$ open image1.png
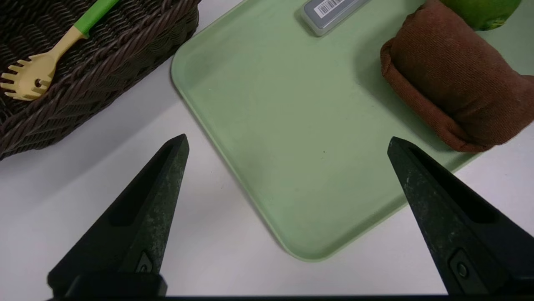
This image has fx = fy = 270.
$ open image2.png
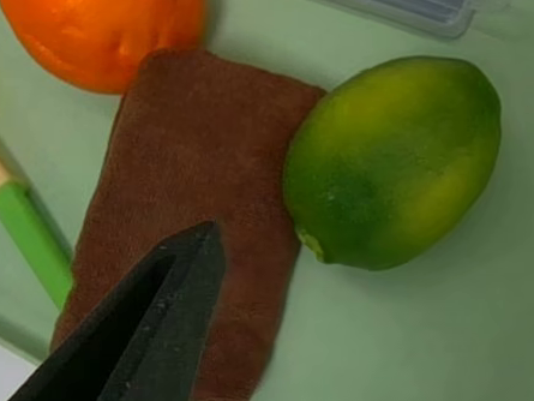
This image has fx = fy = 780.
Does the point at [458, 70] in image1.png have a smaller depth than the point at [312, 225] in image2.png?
yep
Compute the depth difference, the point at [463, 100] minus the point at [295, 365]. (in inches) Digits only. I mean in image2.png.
-2.0
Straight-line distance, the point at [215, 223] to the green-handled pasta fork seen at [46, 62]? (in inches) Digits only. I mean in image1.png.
10.0
